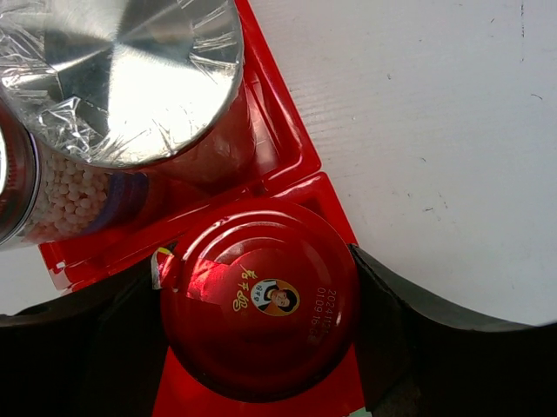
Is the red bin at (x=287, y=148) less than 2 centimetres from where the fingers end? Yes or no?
no
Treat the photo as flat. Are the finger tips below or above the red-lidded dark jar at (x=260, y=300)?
above
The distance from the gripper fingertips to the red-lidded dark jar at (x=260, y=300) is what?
5 centimetres
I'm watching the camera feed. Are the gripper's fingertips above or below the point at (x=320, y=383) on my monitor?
above
